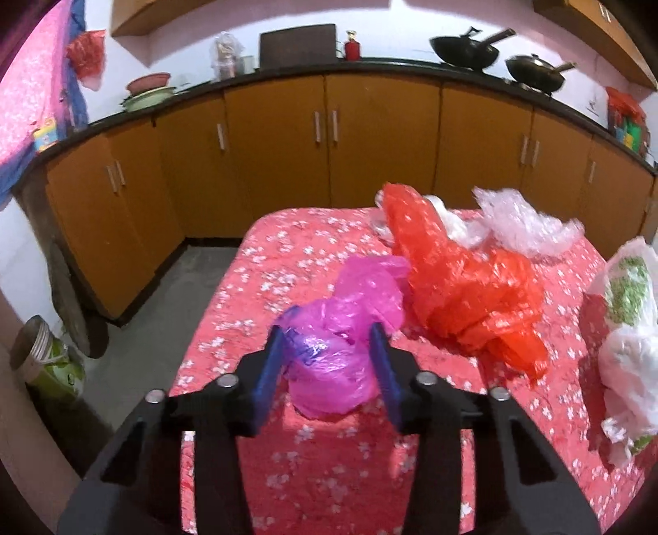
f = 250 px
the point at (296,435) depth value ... 0.124 m.
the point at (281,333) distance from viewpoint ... 0.109 m.
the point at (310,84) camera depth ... 0.675 m.
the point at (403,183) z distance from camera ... 0.850 m.
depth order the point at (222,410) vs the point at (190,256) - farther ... The point at (190,256).
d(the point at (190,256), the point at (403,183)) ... 1.071 m.
